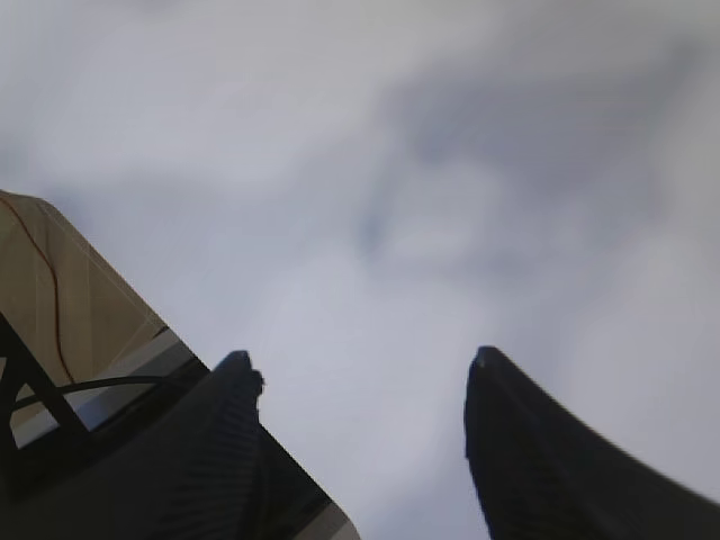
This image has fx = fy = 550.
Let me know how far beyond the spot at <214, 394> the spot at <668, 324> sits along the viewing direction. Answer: 223 mm.
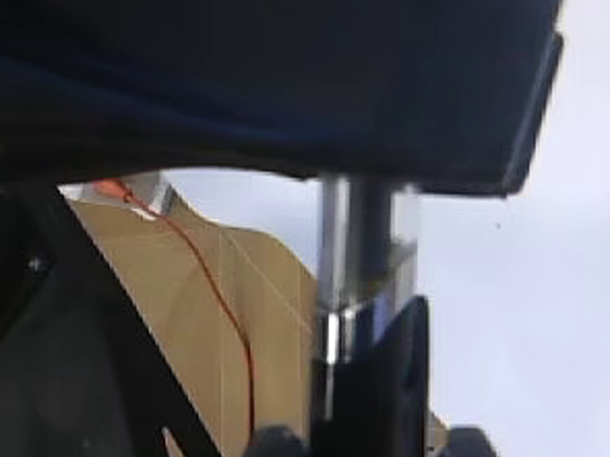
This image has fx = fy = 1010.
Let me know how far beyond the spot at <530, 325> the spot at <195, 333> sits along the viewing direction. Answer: 1223 mm.
